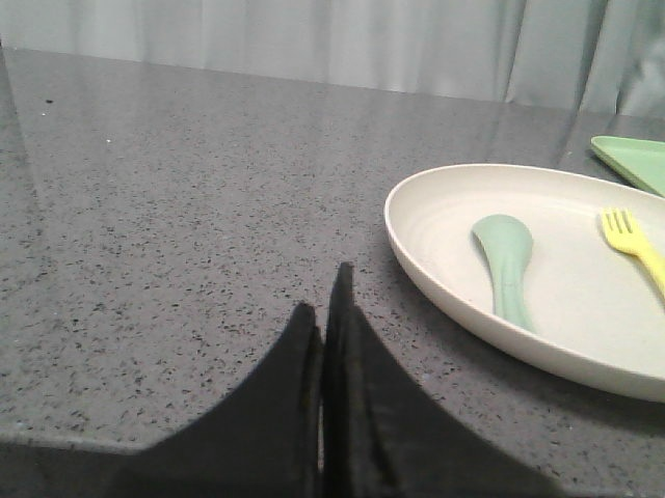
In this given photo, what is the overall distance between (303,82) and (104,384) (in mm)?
606

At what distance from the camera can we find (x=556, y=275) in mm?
305

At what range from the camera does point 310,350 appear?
0.098m

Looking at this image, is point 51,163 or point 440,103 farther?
point 440,103

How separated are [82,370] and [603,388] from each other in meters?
0.209

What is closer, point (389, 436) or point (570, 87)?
point (389, 436)

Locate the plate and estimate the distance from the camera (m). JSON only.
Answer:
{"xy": [582, 301], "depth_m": 0.282}

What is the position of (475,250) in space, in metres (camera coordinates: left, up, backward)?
(-0.090, -0.016, -0.325)

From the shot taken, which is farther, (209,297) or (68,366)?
(209,297)

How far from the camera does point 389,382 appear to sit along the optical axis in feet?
0.272

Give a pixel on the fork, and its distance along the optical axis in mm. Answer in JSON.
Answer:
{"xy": [633, 237], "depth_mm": 342}

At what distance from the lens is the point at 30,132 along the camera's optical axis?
0.436 m

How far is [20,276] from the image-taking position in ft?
0.834

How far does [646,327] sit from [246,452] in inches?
10.60

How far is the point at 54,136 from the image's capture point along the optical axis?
434 mm

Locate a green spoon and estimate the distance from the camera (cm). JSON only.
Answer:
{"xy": [506, 260], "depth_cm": 30.1}

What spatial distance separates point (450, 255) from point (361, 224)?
64 millimetres

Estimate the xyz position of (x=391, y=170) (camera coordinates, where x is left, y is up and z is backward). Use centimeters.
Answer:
(-5.0, 4.8, -44.5)

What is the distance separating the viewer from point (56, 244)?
283 millimetres

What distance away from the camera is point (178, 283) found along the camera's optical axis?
0.261m
